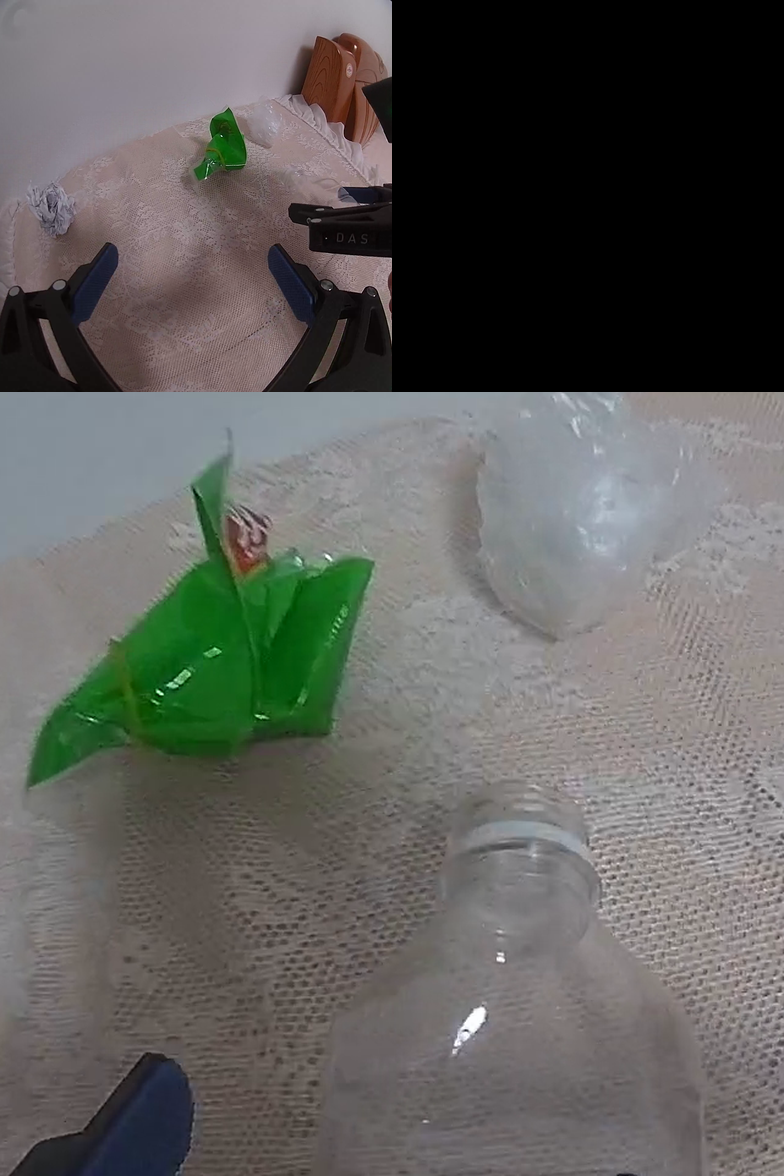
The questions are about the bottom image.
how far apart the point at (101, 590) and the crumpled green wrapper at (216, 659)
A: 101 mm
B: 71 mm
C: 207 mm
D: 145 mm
A
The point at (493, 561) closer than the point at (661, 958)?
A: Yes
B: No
B
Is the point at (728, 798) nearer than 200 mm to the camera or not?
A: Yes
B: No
A
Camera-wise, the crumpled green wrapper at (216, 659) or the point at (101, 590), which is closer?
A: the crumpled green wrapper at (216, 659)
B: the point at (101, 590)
A
